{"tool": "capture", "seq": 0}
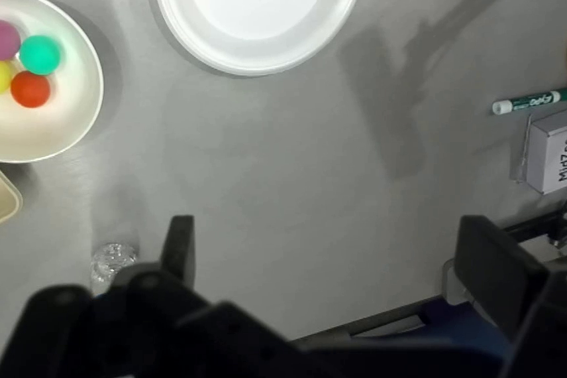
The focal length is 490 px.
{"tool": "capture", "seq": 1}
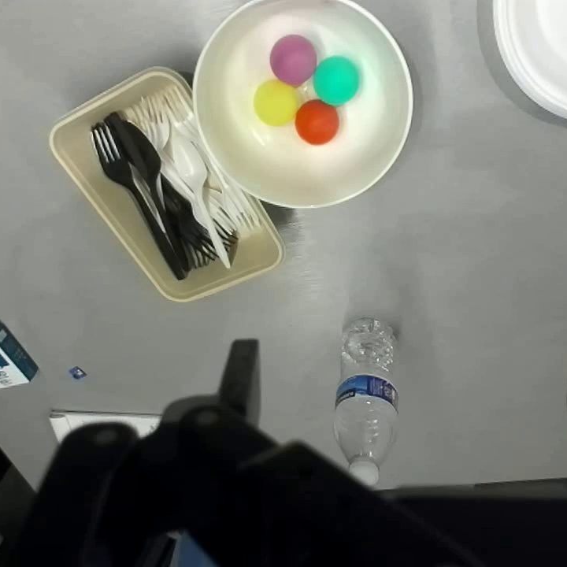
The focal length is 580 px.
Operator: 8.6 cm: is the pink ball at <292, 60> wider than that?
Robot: No
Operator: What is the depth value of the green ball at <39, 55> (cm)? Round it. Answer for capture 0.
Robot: Relative to the camera, the green ball at <39, 55> sits at a depth of 48 cm.
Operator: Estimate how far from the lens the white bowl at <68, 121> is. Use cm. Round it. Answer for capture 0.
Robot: In camera coordinates, the white bowl at <68, 121> has a depth of 52 cm.
